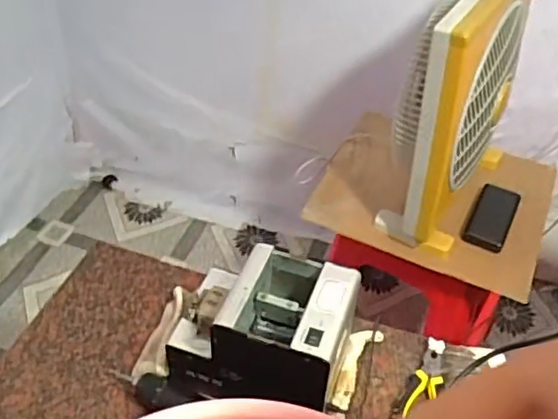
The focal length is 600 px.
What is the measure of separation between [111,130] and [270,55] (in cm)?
57.3

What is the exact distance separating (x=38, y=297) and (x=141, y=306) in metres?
0.924

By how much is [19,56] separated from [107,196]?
553mm

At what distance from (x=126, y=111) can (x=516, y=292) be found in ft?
3.615

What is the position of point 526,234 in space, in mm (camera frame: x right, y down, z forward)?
(461, 48, 1114)

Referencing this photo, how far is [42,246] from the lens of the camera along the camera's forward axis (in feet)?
5.334

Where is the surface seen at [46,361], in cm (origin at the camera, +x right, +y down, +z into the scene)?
(-27.7, 18.1, 71.4)

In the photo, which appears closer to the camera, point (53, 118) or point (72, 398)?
point (72, 398)

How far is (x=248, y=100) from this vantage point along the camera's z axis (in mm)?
1515

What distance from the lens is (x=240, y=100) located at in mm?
1508

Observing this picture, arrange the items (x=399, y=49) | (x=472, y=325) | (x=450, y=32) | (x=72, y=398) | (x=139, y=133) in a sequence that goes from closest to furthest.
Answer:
(x=72, y=398), (x=450, y=32), (x=472, y=325), (x=399, y=49), (x=139, y=133)

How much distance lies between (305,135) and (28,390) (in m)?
1.120

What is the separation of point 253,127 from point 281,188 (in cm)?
22.8

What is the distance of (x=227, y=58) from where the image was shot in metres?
1.383

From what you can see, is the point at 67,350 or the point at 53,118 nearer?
the point at 67,350

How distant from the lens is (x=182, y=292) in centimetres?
77.2

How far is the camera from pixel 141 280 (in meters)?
0.801

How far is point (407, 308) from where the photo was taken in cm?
162.6

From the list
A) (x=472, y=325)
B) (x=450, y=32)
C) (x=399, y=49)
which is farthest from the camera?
(x=399, y=49)

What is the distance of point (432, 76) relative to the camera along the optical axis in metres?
0.859

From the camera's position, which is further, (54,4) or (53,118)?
(53,118)

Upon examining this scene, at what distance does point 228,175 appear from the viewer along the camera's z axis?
1695 mm

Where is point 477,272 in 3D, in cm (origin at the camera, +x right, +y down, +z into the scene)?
(34.9, 11.1, 105.1)
